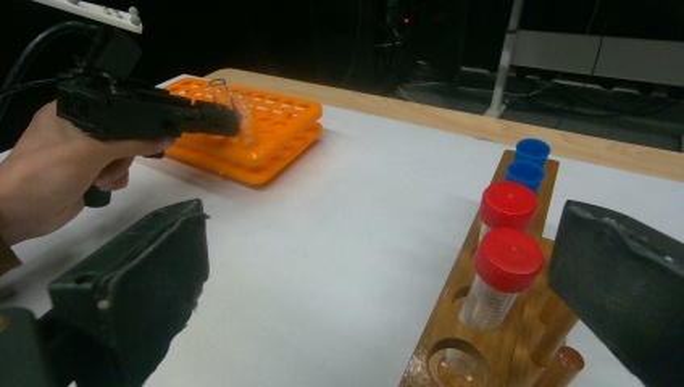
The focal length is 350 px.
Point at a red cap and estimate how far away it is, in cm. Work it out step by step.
Pixel: (508, 255)
Edge pixels: (489, 285), (526, 234)
Apparent size = √((526 - 489)² + (285 - 234)²) = 63 px
Actual size ≈ 2.2 cm
Depth = focal length × actual size / apparent size = 350 × 2.2 / 63 = 12.2 cm
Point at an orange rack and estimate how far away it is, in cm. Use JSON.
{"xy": [286, 128], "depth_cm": 37.1}
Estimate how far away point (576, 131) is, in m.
1.53
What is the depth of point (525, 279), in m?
0.12
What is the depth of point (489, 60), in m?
2.00
